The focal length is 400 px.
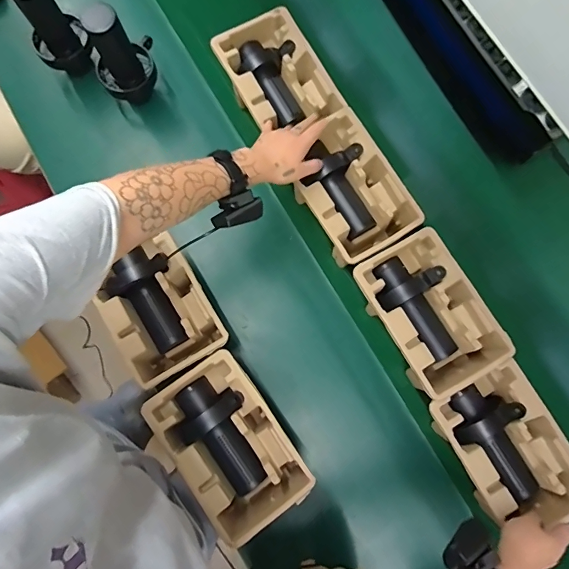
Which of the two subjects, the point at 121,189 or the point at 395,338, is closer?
the point at 121,189

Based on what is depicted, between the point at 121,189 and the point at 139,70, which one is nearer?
the point at 121,189

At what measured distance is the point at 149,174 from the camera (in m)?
0.41

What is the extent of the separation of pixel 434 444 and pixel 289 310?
0.37 metres

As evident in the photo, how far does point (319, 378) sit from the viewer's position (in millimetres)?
841

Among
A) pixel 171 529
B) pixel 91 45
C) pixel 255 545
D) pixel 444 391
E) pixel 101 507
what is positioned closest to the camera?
pixel 101 507

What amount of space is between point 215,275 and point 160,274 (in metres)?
0.28

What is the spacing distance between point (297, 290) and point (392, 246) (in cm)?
27.6

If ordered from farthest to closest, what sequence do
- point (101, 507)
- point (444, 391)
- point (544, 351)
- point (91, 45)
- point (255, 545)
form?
point (544, 351) → point (91, 45) → point (255, 545) → point (444, 391) → point (101, 507)

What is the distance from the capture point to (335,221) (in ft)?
2.05

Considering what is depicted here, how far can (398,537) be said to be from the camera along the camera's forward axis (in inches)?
25.63

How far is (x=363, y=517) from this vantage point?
70.0cm

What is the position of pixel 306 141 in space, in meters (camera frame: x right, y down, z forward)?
(0.032, -0.212, 0.599)

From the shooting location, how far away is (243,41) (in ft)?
2.30

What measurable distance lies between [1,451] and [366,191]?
58.3 centimetres

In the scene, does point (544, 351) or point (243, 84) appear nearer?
point (243, 84)

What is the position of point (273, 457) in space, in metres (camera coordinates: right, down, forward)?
(-0.016, 0.252, 0.585)

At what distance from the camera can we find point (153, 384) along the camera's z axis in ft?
1.86

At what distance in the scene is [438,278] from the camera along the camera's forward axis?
24.25 inches

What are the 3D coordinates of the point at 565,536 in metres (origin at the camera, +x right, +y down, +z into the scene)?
(0.373, 0.335, 0.534)

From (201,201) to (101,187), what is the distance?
11.8 cm

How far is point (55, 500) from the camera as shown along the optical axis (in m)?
0.24

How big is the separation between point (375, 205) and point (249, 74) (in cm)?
30.4
